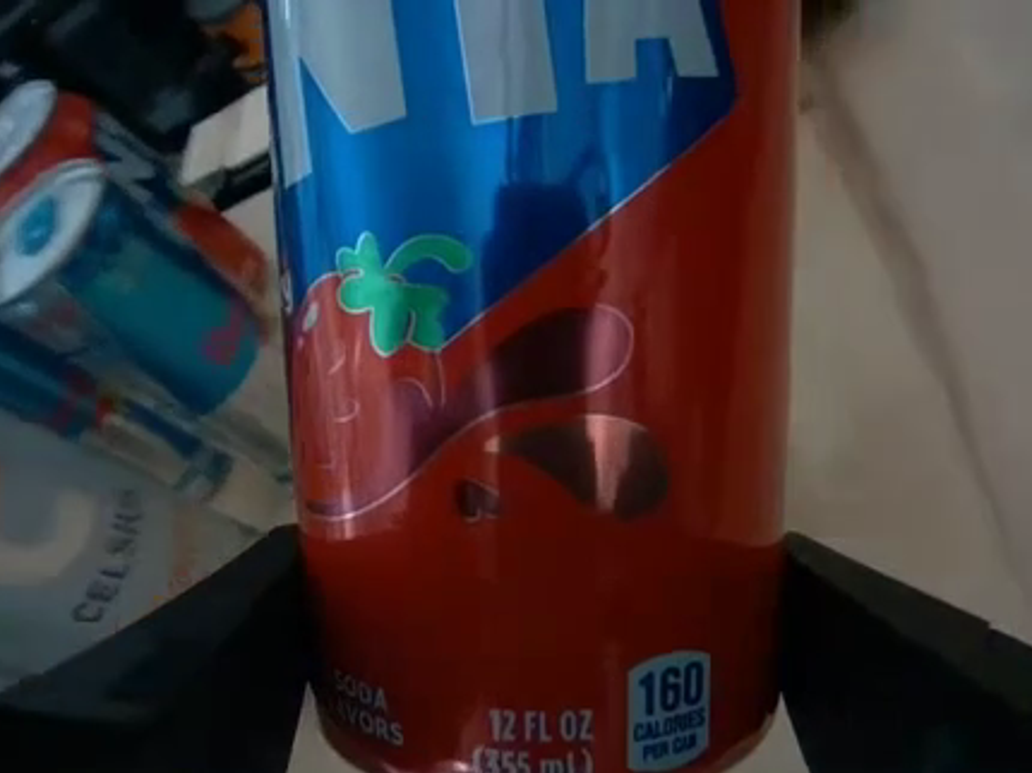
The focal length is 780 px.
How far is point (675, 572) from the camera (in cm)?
8.3
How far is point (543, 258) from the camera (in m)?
0.076
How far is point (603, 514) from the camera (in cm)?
8.0
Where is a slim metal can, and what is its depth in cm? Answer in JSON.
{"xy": [87, 274], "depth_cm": 21.1}
